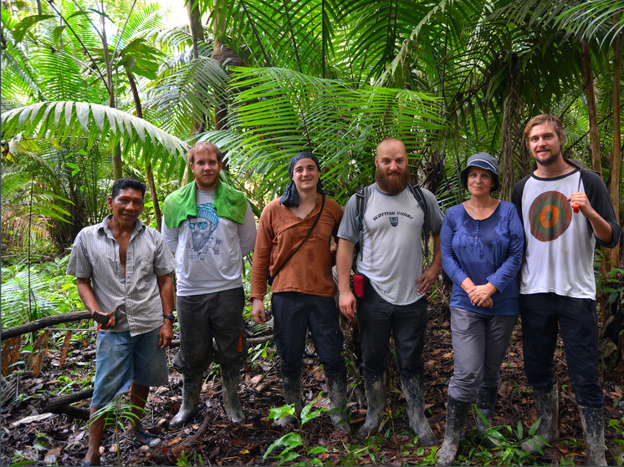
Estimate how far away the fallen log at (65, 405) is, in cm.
334.4
